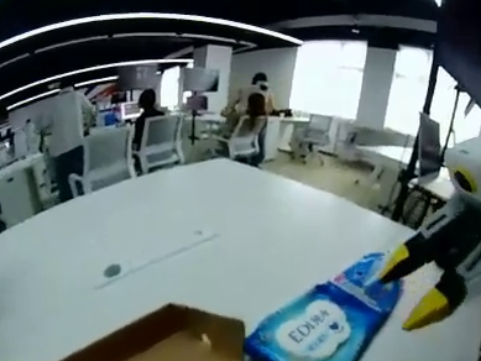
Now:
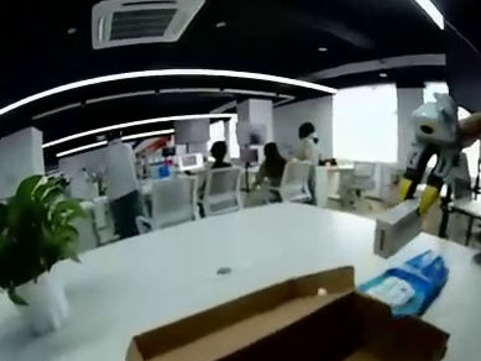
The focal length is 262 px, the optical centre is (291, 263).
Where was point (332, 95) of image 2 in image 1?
[297, 46]
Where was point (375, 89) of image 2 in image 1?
[344, 45]
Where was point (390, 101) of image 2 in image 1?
[358, 59]
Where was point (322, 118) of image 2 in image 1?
[283, 68]
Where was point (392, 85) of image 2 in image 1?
[363, 43]
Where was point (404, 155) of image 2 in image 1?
[365, 114]
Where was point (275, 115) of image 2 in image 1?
[233, 62]
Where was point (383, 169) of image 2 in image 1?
[340, 125]
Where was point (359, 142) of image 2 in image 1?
[318, 96]
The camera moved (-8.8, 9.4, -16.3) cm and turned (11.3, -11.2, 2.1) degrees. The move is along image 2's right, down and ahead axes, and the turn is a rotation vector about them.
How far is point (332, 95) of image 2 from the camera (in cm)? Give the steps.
Match in image 1: (297, 46)
Lens distortion: too large to triangulate
Depth by eye ≈ 479.0 cm
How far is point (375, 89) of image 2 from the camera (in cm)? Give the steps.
Match in image 1: (344, 45)
Lens distortion: too large to triangulate
Depth by eye ≈ 412.6 cm
